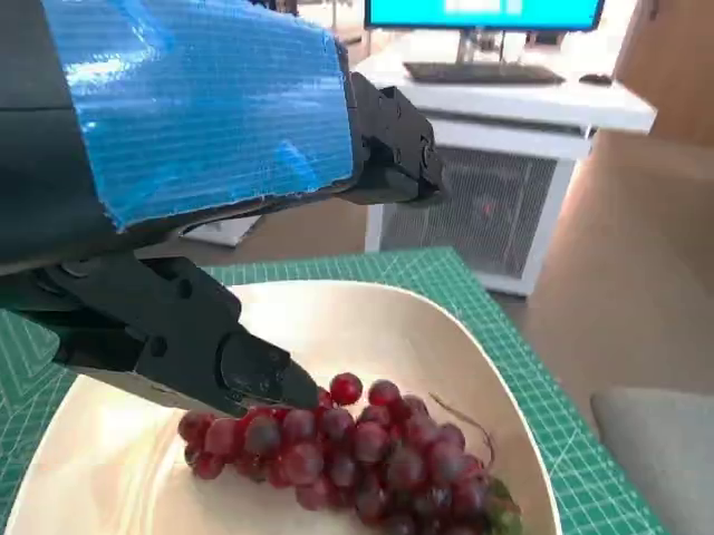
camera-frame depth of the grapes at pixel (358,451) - 21.7 cm
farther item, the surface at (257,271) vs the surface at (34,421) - the surface at (257,271)
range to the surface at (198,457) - 23.5 cm
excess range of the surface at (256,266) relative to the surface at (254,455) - 21.9 cm
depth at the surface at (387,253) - 47.8 cm
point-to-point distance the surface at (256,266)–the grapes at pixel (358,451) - 26.5 cm
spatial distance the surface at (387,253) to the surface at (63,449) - 34.1 cm
